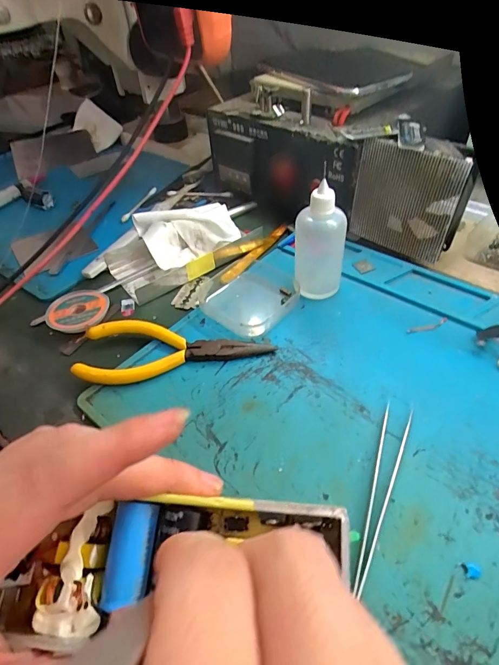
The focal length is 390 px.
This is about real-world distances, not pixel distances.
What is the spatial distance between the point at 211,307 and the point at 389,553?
191mm

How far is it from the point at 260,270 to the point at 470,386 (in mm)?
175

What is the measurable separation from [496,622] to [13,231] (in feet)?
1.557

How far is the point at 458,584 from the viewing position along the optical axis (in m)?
0.168

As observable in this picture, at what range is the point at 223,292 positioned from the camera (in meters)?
0.308

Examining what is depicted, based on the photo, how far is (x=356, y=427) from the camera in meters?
0.223

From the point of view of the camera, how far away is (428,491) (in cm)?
19.5

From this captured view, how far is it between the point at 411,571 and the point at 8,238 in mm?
427

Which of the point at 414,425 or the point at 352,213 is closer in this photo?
the point at 414,425

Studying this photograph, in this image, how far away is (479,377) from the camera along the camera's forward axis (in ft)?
0.792

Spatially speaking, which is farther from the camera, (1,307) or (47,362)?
(1,307)

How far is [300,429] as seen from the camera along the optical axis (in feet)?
0.738

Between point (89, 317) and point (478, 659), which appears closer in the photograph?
point (478, 659)

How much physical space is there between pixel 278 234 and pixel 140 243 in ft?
0.413

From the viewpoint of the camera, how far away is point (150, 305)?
1.029 ft

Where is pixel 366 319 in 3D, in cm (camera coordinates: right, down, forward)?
(8.3, -0.9, 27.9)

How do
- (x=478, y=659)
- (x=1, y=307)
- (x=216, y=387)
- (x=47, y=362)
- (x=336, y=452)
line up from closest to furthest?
(x=478, y=659) < (x=336, y=452) < (x=216, y=387) < (x=47, y=362) < (x=1, y=307)

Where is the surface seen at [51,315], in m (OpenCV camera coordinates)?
(-0.148, -0.013, 0.294)

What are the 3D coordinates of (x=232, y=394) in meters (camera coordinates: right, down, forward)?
(-0.010, 0.039, 0.246)

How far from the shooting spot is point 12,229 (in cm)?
40.6

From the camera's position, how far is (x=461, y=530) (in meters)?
0.182

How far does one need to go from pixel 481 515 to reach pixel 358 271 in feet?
0.625

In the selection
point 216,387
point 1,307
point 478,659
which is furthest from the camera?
point 1,307
